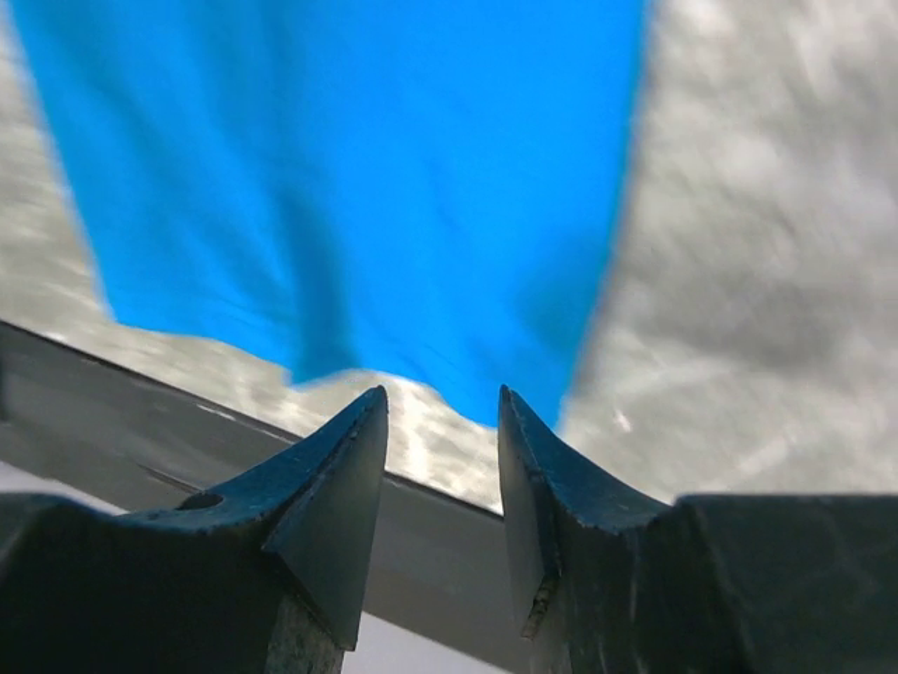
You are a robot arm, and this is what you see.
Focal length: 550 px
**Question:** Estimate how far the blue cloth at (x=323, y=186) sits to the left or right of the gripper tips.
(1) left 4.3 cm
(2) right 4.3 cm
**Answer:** 1

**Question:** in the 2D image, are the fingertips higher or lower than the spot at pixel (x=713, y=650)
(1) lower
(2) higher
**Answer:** 2

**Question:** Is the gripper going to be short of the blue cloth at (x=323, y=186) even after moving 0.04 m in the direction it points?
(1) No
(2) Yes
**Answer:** 2

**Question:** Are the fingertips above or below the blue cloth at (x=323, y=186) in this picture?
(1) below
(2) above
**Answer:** 1

